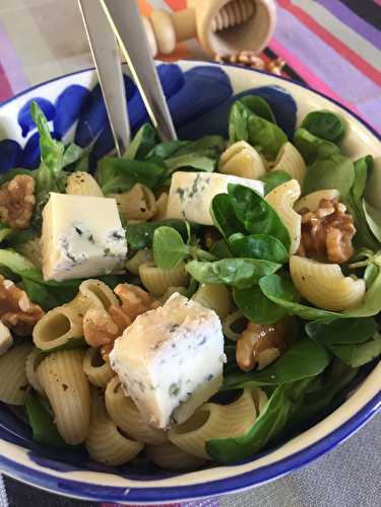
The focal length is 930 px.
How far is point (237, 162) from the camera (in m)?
0.273
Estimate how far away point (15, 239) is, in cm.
26.8
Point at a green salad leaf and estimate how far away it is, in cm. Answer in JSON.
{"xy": [283, 367], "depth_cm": 22.7}
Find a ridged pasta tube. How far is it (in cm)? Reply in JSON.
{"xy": [67, 392], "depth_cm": 23.0}
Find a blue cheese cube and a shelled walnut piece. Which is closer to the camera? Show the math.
Blue cheese cube: at (171, 360), depth: about 21.3 cm
Shelled walnut piece: at (116, 317), depth: about 23.7 cm
Depths: 21.3 < 23.7
Closer: blue cheese cube
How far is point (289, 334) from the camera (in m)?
0.241
